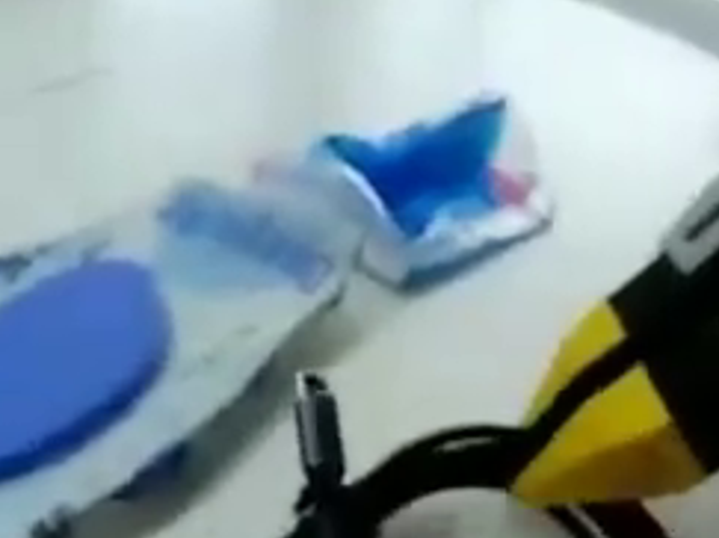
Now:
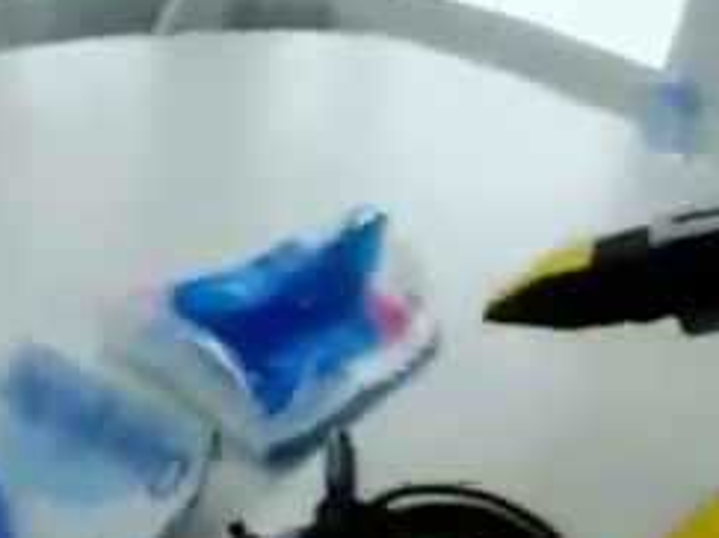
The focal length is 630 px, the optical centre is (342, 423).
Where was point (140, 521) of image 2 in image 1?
[287, 309]
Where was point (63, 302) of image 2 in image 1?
[207, 161]
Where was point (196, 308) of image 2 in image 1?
[343, 151]
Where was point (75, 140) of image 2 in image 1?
[205, 41]
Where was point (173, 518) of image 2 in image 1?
[317, 309]
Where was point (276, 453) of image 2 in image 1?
[411, 279]
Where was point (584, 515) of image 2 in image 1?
hidden
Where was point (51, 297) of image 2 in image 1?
[195, 156]
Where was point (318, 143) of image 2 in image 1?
[439, 55]
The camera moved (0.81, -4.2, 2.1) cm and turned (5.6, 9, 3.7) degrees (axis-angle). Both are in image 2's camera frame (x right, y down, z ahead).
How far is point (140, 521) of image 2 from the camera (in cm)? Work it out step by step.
Same point in image 1: (287, 309)
Lens distortion: too large to triangulate
Estimated depth ≈ 17.0 cm
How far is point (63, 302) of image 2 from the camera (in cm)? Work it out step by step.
Same point in image 1: (207, 161)
Lens distortion: too large to triangulate
Estimated depth ≈ 27.3 cm
